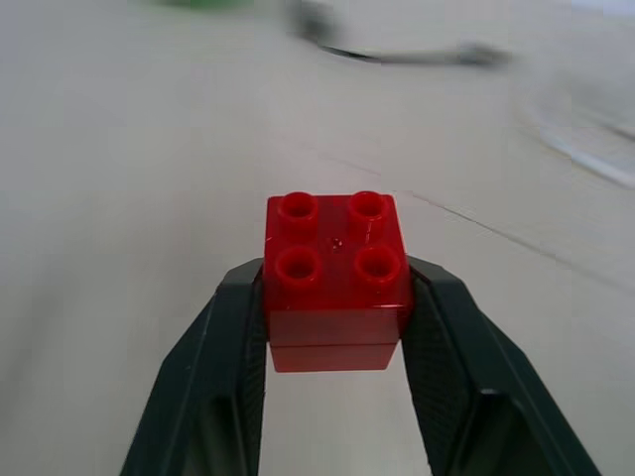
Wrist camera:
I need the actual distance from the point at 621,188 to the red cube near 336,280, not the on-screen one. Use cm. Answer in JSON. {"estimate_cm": 24.4}
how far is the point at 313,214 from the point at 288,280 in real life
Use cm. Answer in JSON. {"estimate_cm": 1.6}
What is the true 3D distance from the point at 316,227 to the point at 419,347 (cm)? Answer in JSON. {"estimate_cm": 3.3}
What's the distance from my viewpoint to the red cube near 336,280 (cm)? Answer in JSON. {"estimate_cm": 8.2}
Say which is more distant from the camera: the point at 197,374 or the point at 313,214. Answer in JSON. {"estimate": "point at 313,214"}
